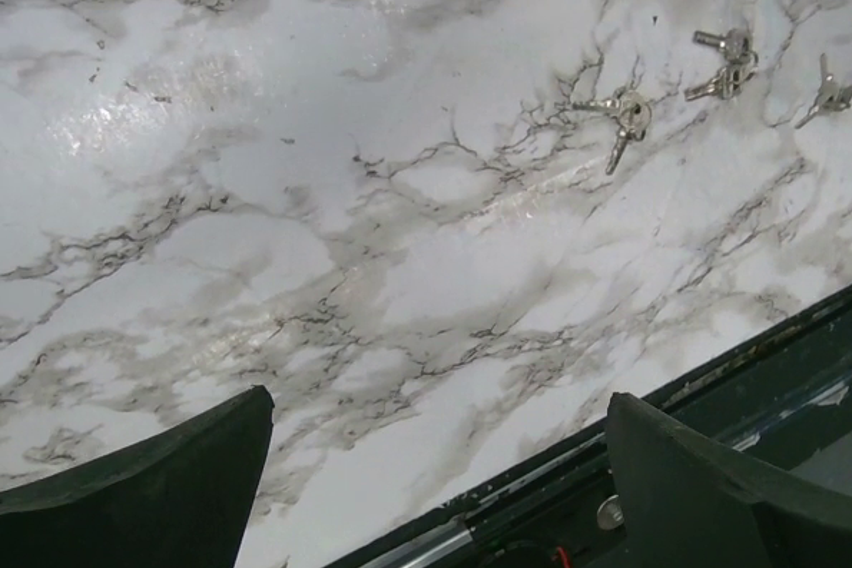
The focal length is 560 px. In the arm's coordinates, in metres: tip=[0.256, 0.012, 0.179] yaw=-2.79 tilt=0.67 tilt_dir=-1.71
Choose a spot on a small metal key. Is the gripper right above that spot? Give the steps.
Small metal key: at (835, 98)
Where the gripper would land: (341, 288)
Error right in the image ≈ 0.335 m
Error up in the image ≈ 0.105 m
Image right, in the arm's axes = (cos(yaw), sin(yaw)) = (cos(-2.79), sin(-2.79)) = (-0.939, -0.344)
Image up, in the arm's axes = (-sin(yaw), cos(yaw)) = (0.344, -0.939)
Move = error right · image right + error up · image up = 0.335 · (-0.939, -0.344) + 0.105 · (0.344, -0.939) = (-0.278, -0.214) m
New position = tip + move = (0.256, 0.012) + (-0.278, -0.214) = (-0.022, -0.202) m
Length of the move = √((-0.278)² + (-0.214)²) = 0.351 m
Lined up (within 0.02 m)? 0.351 ≥ 0.02, so no
